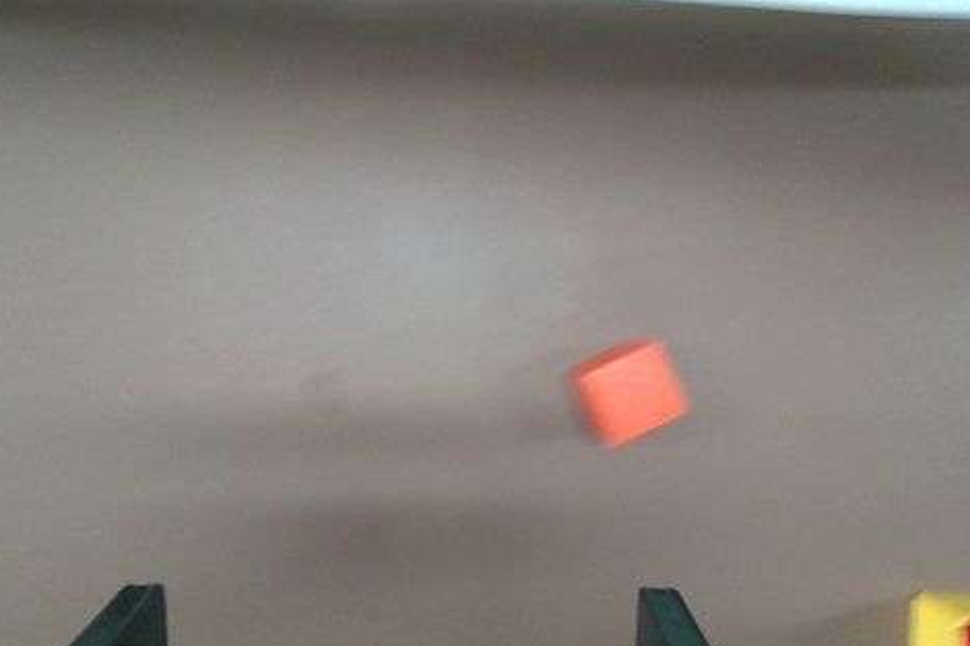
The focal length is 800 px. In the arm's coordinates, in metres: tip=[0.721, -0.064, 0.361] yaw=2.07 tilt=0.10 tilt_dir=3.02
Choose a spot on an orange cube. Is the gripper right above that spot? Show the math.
Orange cube: at (628, 386)
Going straight down, the gripper lands at: (407, 397)
Offset right in the picture ≈ 0.137 m
Offset up in the picture ≈ 0.007 m
Picture right, in the arm's axes = (cos(yaw), sin(yaw)) = (cos(2.07), sin(2.07)) = (-0.479, 0.878)
Picture up, in the arm's axes = (-sin(yaw), cos(yaw)) = (-0.878, -0.479)
Move = offset right · picture right + offset up · picture up = 0.137 · (-0.479, 0.878) + 0.007 · (-0.878, -0.479) = (-0.072, 0.117) m
Goal = tip + move = (0.721, -0.064) + (-0.072, 0.117) = (0.649, 0.053) m
Length of the move = √((-0.072)² + 0.117²) = 0.137 m
Lined up (within 0.02 m)? 0.137 ≥ 0.02, so no
